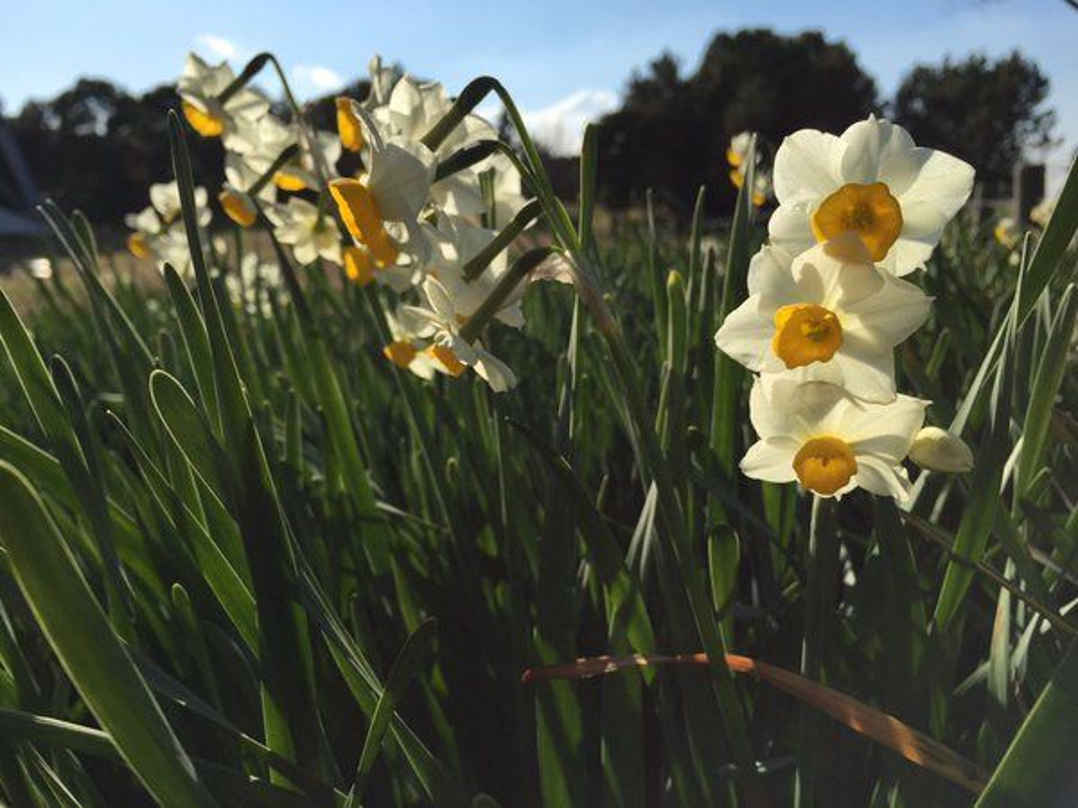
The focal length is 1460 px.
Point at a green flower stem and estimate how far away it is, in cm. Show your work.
Position in the image: (503, 291)
Opposite edges: (462, 338), (541, 248)
Apparent size = sqrt((541 - 462)^2 + (338 - 248)^2) = 120 px
True size: about 2.2 cm
Distance from the camera = focal length * true size / apparent size = 1460 * 2.2 / 120 = 26.8 cm
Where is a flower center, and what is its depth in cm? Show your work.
Position in the image: (861, 216)
Opposite edges: (812, 214), (901, 221)
Apparent size = sqrt((901 - 812)^2 + (221 - 214)^2) = 89 px
True size: about 1.5 cm
Distance from the camera = focal length * true size / apparent size = 1460 * 1.5 / 89 = 24.6 cm
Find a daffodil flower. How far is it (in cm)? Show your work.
Position in the image: (825, 318)
Opposite edges: (732, 313), (920, 324)
Apparent size = sqrt((920 - 732)^2 + (324 - 313)^2) = 188 px
True size: about 3.2 cm
Distance from the camera = focal length * true size / apparent size = 1460 * 3.2 / 188 = 24.9 cm
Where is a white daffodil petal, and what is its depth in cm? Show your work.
Position in the image: (884, 426)
Opposite edges: (843, 433), (924, 417)
Apparent size = sqrt((924 - 843)^2 + (433 - 417)^2) = 83 px
True size: about 1.5 cm
Distance from the camera = focal length * true size / apparent size = 1460 * 1.5 / 83 = 26.4 cm
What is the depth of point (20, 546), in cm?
20.0
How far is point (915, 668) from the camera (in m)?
0.294
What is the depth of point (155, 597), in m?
0.343
